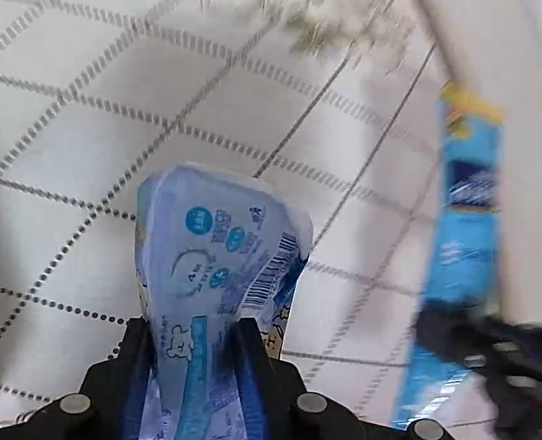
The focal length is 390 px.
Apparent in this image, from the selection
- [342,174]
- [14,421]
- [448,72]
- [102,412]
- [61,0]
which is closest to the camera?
[102,412]

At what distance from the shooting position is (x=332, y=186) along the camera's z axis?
0.255 m

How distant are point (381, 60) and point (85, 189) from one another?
237 millimetres

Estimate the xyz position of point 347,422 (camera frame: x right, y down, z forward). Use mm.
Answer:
(17, 41, 72)

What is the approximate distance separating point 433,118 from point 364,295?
6.32 inches

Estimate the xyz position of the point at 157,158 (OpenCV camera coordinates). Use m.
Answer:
(-0.061, -0.034, 0.205)

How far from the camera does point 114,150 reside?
0.195 meters

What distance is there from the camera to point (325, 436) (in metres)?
0.067

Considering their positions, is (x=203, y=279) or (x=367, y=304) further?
(x=367, y=304)

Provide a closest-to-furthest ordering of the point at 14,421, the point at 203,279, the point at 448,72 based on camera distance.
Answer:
the point at 203,279 → the point at 14,421 → the point at 448,72

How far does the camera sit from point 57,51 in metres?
0.181

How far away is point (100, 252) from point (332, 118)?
171 millimetres

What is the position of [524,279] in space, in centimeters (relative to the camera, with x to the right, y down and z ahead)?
(29.4, 6.3, 37.5)

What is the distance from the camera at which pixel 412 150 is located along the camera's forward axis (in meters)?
0.291

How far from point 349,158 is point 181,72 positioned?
0.405 ft

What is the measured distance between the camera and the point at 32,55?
6.89 inches

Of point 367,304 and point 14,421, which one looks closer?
point 14,421

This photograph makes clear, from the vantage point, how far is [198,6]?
0.721ft

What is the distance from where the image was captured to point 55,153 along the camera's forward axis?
0.181 meters

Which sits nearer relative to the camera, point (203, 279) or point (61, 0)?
point (203, 279)

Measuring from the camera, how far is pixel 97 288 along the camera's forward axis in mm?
188

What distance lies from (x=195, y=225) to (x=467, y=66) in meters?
0.368

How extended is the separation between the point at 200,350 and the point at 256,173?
0.146m
